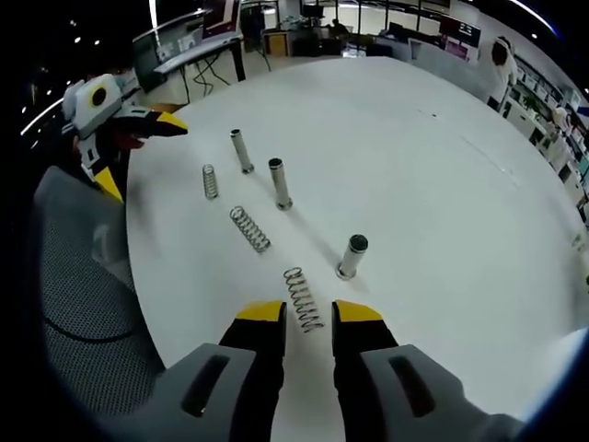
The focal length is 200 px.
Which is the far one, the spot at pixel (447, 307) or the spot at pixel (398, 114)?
spot at pixel (398, 114)

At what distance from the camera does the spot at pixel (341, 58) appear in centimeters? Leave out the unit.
60.5

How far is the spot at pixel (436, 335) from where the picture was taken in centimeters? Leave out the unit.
11.5

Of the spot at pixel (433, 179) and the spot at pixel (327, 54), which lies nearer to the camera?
spot at pixel (433, 179)

